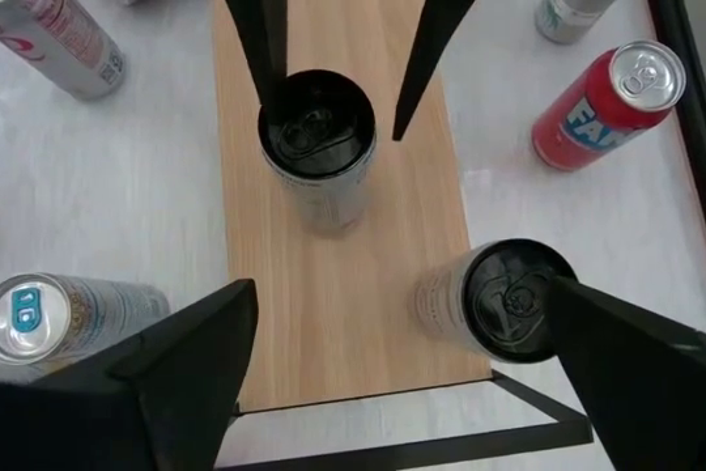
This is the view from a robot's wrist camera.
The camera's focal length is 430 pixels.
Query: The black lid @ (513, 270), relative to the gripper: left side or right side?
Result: right
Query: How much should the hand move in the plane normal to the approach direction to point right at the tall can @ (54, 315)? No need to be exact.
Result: left by 190 mm and down by 73 mm
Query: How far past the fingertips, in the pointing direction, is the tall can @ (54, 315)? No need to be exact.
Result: 115 mm
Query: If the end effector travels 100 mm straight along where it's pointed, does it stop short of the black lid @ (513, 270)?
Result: no
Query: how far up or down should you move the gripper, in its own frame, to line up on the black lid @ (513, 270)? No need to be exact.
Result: down by 26 mm
